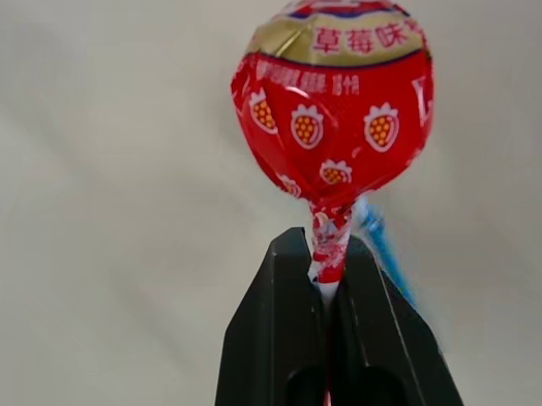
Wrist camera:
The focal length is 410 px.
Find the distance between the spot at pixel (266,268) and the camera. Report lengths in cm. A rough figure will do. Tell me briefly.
7cm or so.
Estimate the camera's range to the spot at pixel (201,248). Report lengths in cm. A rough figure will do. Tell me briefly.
12cm, roughly.
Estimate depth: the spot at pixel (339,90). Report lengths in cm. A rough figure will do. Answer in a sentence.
The camera is 6cm from the spot at pixel (339,90).
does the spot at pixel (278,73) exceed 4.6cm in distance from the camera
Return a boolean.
true
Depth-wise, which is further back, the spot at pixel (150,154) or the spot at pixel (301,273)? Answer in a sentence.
The spot at pixel (150,154) is more distant.
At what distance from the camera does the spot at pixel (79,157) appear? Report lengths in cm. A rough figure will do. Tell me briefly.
Roughly 12cm.
